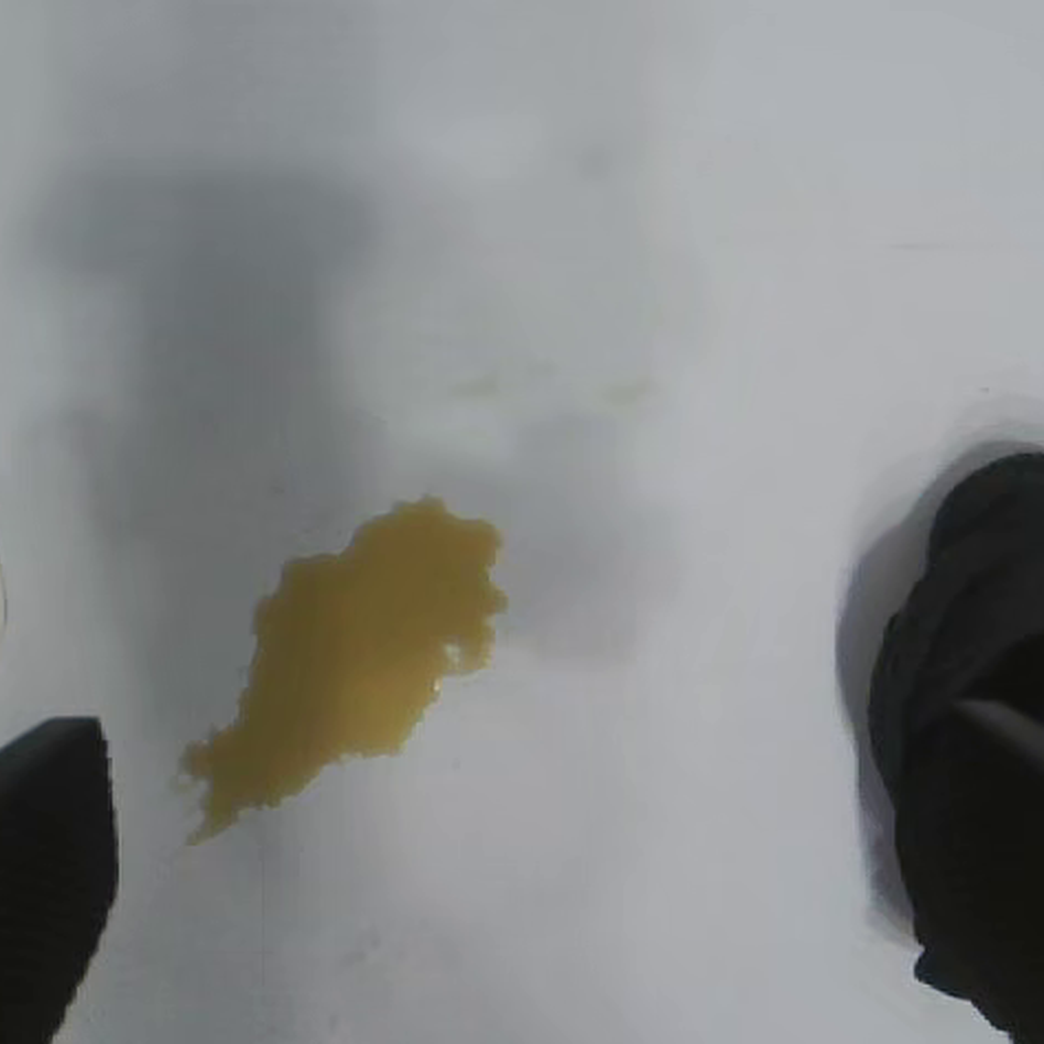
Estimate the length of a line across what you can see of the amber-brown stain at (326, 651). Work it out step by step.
Physical size ≈ 5.7 cm
Edge pixels: (284, 571), (381, 754)
Size in the image = sqrt((381 - 284)^2 + (754 - 571)^2) = 207 px
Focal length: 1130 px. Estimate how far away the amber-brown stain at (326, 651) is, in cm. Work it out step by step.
Distance = focal length * physical size / size in the image = 1130 * 5.7 / 207 = 31.1 cm
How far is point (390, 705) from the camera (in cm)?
30.5
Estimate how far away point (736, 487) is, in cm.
28.0
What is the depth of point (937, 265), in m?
0.268
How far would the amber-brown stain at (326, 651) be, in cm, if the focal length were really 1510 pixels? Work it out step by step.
Distance = focal length * physical size / size in the image = 1510 * 5.7 / 207 = 41.6 cm
